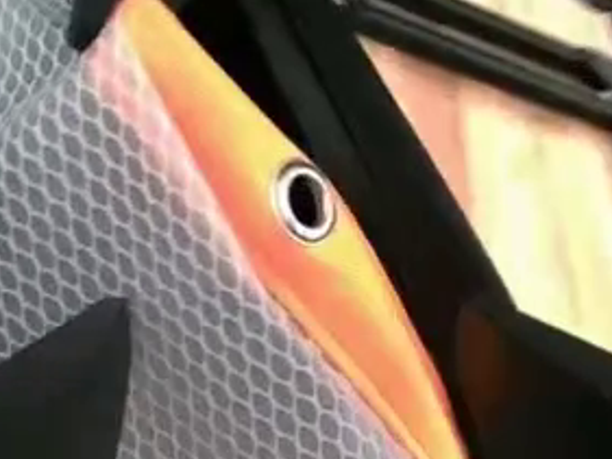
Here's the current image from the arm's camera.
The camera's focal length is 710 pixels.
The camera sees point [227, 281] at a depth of 4.1 inches.
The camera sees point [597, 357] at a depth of 3.4 inches.
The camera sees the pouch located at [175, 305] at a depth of 4.2 inches.
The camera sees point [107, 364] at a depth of 3.5 inches.
